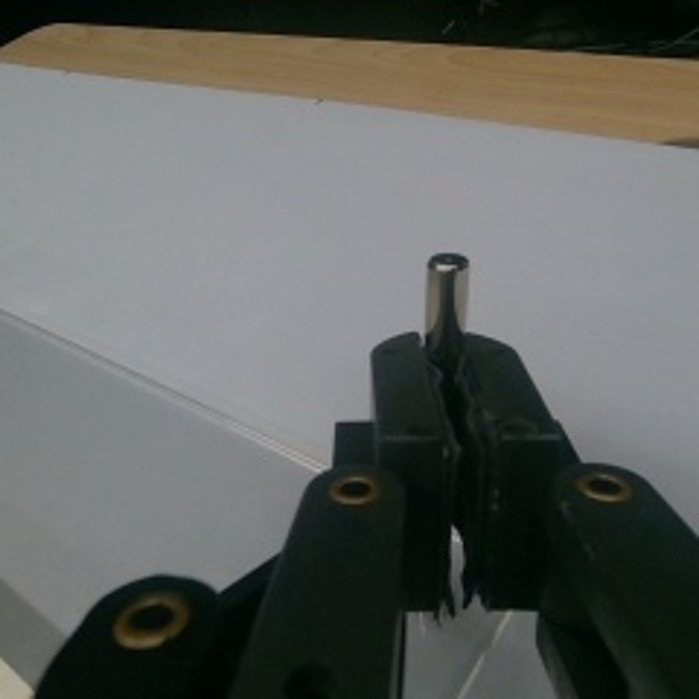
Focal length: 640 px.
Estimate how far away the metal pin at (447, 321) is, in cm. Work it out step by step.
Real span ≈ 1.7 cm
Edges: (447, 254), (447, 362)
Span in the image = 362 - 254 = 108 px
Distance = focal length * real span / span in the image = 640 * 1.7 / 108 = 10.1 cm
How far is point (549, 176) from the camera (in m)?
0.21
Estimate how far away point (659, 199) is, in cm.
18.9
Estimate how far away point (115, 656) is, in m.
0.05
